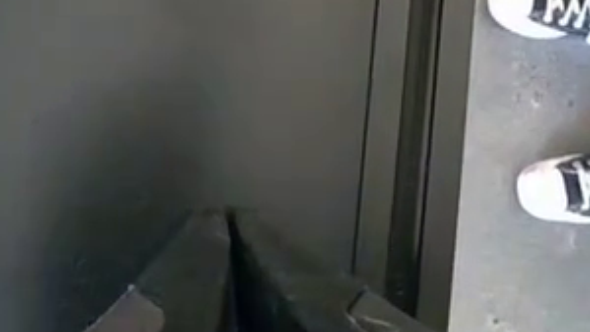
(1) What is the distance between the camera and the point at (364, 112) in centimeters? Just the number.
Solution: 12.6
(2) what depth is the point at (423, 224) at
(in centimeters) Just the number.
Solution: 12.7
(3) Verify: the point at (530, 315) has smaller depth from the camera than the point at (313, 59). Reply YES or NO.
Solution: NO
